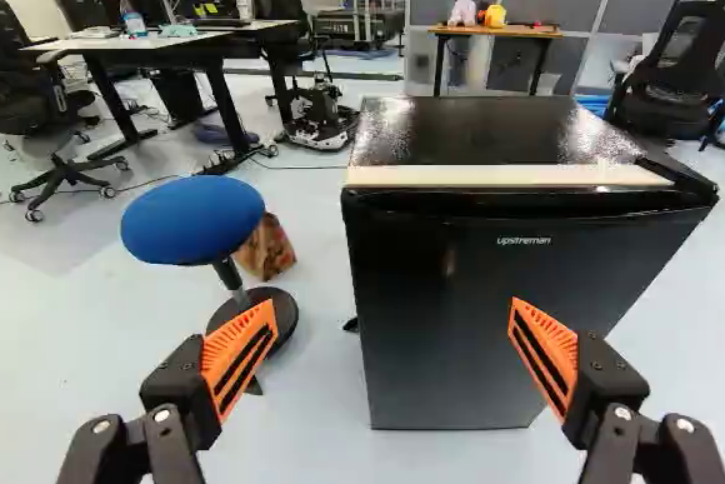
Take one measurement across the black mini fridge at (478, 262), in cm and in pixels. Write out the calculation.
True size ≈ 45.1 cm
Edge pixels: (350, 262), (668, 262)
Size in pixels = 668 - 350 = 318 px
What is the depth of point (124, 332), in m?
1.103
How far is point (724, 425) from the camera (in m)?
0.840
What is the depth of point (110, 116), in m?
2.906
